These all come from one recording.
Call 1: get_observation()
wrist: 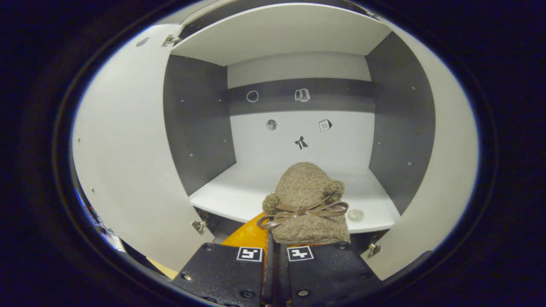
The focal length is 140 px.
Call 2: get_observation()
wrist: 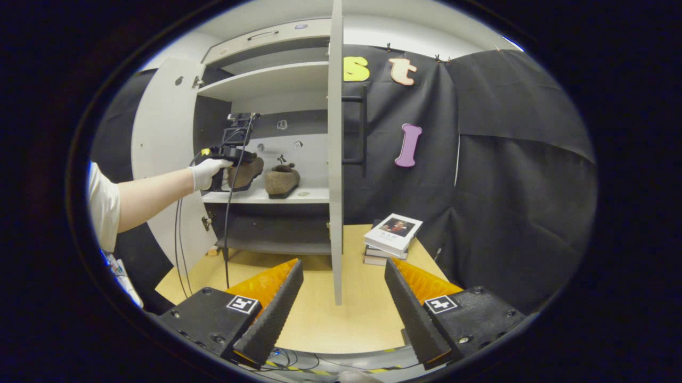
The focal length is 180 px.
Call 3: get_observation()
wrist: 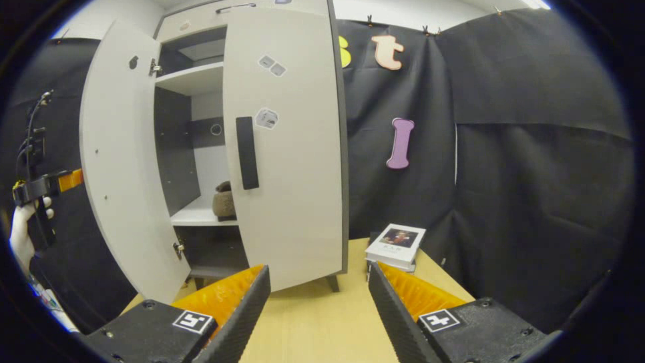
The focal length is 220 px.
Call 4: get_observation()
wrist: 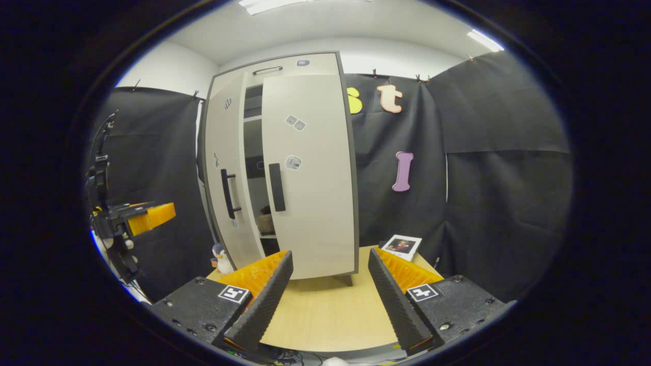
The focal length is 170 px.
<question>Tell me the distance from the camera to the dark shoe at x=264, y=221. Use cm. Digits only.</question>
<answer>51</answer>
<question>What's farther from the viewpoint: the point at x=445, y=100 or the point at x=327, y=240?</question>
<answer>point at x=445, y=100</answer>
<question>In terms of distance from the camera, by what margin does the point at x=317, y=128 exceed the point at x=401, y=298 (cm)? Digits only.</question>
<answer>37</answer>
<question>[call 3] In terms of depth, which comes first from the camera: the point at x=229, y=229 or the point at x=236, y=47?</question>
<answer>point at x=236, y=47</answer>
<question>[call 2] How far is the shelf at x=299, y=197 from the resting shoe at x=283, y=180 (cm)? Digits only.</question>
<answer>7</answer>
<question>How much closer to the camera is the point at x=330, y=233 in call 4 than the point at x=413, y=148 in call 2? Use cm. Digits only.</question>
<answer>42</answer>
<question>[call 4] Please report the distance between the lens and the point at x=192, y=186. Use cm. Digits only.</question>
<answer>86</answer>
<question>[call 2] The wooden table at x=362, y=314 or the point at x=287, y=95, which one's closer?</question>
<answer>wooden table at x=362, y=314</answer>
